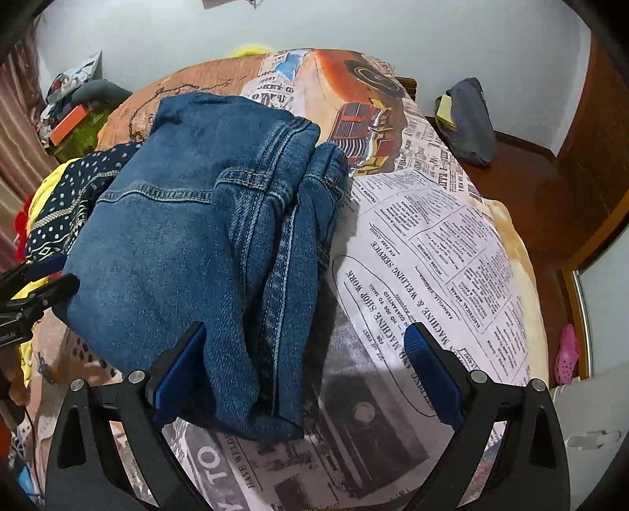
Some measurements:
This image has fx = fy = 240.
(1) Find out if the newspaper-print bedspread seen at 432,251 is farther than 7 centimeters from the camera
Return a boolean.
Solution: True
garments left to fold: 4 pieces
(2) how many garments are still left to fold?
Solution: there are 4 pieces left to fold.
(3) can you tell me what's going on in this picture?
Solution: a two-armed gripper with blue pads is reaching over a bed where folded denim lies on a newspaper-print cover, with other clothes off to the left.
(4) The blue denim jeans seen at 189,251 are how far from the camera, in cm?
Solution: 11.7 centimeters.
(5) distance from pixel 194,89 to the blue denim jeans seen at 189,251, in cm?
Solution: 55.3 centimeters.
(6) how far away is pixel 120,148 from the camera in this shot
(in cm)
Solution: 28.2 centimeters.
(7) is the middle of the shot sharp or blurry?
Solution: fairly sharp
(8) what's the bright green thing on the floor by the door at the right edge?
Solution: it's pink, not green; looks like a shoe
